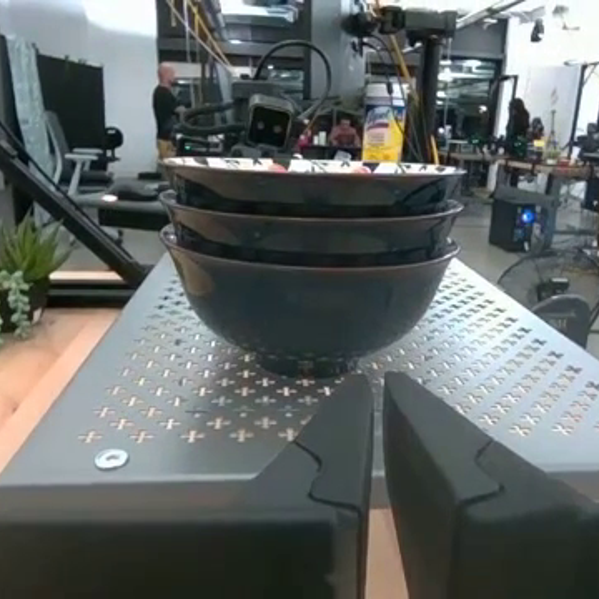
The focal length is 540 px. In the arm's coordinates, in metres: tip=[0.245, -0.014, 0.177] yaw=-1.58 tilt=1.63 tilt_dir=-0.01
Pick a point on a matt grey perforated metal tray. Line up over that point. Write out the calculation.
Matt grey perforated metal tray: pixel (170, 398)
Where the gripper would land: (361, 581)
Error right in the picture ~ -0.066 m
Error up in the picture ~ 0.079 m
Picture right, in the arm's axes = (cos(yaw), sin(yaw)) = (cos(-1.58), sin(-1.58)) = (-0.009, -1.000)
Picture up, in the arm's axes = (-sin(yaw), cos(yaw)) = (1.000, -0.009)
Move = error right * picture right + error up * picture up = -0.066 * (-0.009, -1.000) + 0.079 * (1.000, -0.009) = (0.080, 0.065) m
Goal = tip + move = (0.245, -0.014) + (0.080, 0.065) = (0.325, 0.051) m
Distance to move = sqrt(0.080**2 + 0.065**2) = 0.103 m
Lined up before the move (within 0.02 m)? 0.103 >= 0.02, so no
